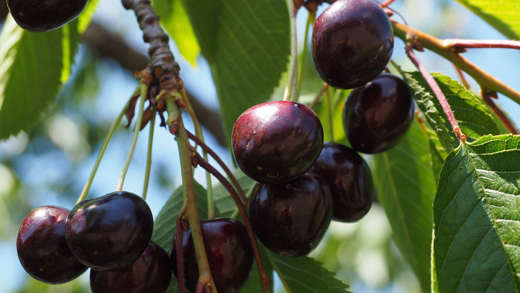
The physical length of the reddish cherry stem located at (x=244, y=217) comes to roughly 4cm.
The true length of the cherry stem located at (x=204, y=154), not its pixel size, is 4cm.
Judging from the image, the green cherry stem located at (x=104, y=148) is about 4cm long.
